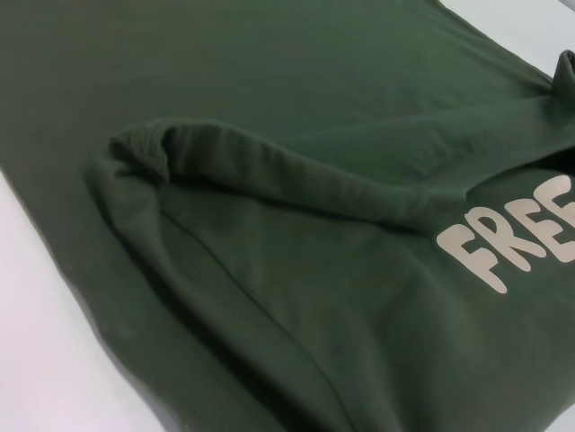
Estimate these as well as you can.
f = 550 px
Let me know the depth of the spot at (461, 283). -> I'd say 29.5 centimetres.
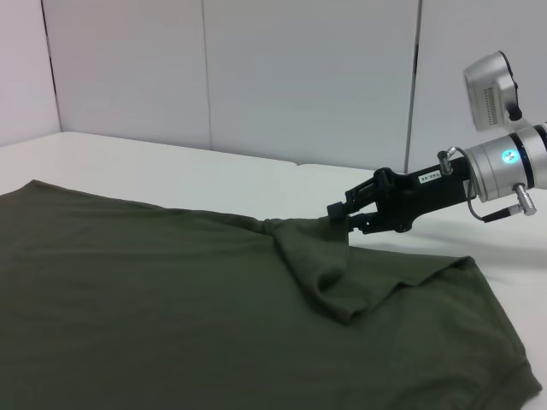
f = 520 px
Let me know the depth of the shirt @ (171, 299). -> I'd say 48.7 centimetres.
